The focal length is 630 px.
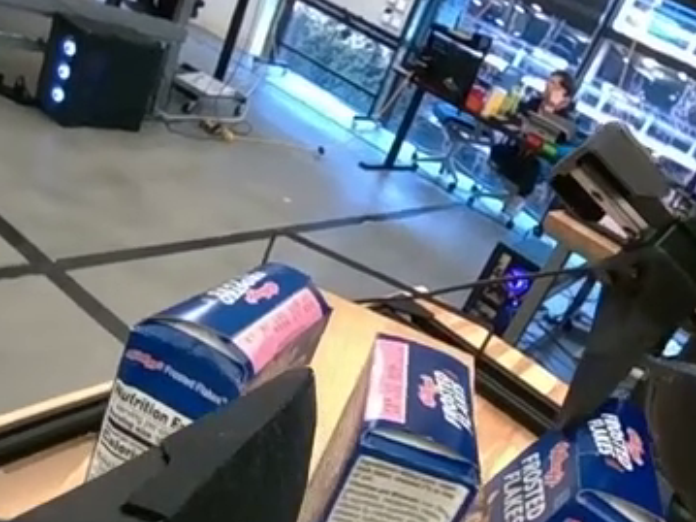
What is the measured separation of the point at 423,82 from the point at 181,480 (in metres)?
3.78

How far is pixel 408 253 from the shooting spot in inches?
118.68

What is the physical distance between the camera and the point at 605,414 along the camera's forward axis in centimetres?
25.4

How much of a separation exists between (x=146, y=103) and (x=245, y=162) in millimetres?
526

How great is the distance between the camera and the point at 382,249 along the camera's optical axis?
9.609 feet

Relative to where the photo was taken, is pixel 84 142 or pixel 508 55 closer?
pixel 84 142

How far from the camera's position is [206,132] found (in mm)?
3323

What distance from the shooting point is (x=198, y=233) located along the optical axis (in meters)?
2.36

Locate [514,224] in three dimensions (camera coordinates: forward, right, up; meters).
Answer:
(3.773, 1.027, 0.226)

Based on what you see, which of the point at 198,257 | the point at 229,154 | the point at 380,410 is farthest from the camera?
the point at 229,154

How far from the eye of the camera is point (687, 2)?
3406 mm

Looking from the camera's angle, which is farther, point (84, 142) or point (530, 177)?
point (530, 177)

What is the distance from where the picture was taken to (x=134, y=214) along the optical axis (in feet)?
7.52

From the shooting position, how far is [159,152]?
285.5cm

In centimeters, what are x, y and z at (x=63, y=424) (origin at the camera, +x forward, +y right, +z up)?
(48.3, -20.7, -12.0)

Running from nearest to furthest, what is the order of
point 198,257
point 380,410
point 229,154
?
point 380,410, point 198,257, point 229,154

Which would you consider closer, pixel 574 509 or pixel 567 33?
pixel 574 509

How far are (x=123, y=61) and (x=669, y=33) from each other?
9.528ft

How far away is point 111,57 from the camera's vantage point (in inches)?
102.15

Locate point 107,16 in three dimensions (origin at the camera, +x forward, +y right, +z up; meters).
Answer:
(2.637, -0.939, 0.964)

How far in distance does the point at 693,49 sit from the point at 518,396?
342.0 cm

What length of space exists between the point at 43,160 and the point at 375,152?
219.5 cm

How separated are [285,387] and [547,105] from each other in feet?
12.62
